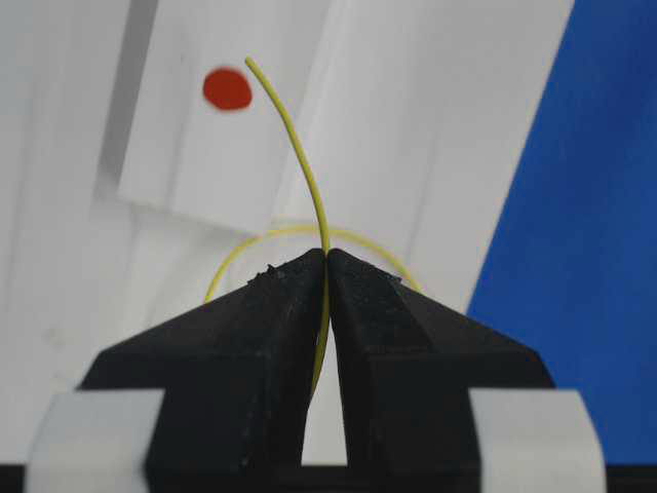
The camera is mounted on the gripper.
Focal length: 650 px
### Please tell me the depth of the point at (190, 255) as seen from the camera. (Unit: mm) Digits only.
261

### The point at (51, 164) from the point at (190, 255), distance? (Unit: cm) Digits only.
6.3

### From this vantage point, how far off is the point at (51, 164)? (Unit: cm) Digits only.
25.0

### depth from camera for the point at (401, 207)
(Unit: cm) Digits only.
26.1

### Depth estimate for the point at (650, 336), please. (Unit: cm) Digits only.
28.7

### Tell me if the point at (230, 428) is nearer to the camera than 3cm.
No

